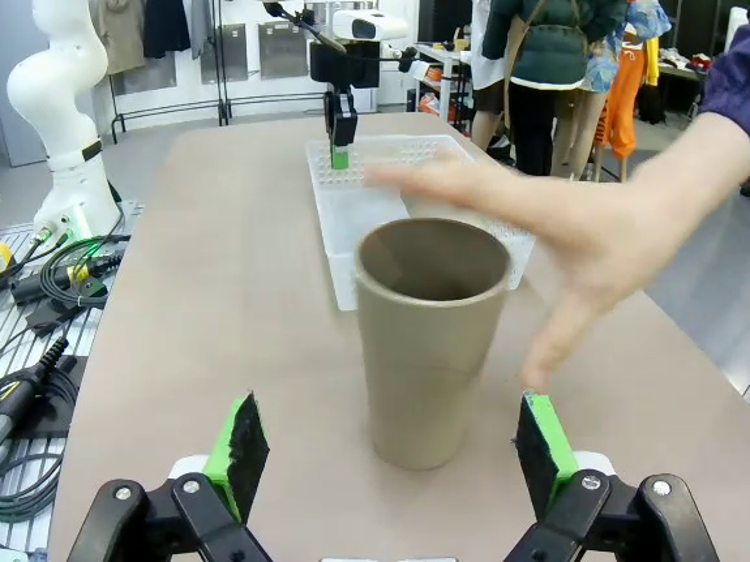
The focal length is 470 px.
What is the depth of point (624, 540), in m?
0.082
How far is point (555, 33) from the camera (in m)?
1.678
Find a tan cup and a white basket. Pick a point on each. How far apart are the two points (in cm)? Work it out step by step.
Tan cup: pixel (444, 330), depth ≈ 23.0 cm
White basket: pixel (354, 209), depth ≈ 64.4 cm
Offset in the image plane ≈ 13.0 cm
Depth offset = 64.4 - 23.0 = 41.4 cm
Straight-line distance = √(offset in the image plane² + depth offset²) = √(13.0² + 41.4²) = 43.4 cm
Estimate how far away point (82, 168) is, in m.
0.734
